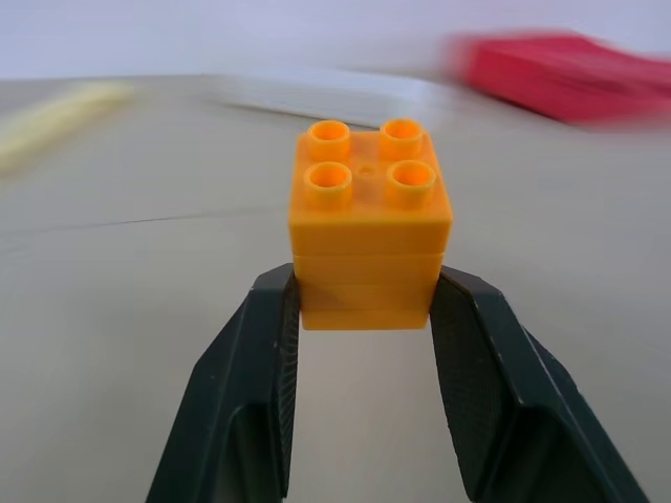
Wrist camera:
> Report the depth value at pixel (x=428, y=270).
8.6 cm
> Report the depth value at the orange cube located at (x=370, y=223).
7.9 cm
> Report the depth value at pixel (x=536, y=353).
6.3 cm
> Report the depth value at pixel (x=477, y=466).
6.7 cm
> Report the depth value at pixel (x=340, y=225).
8.0 cm
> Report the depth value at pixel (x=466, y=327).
7.6 cm
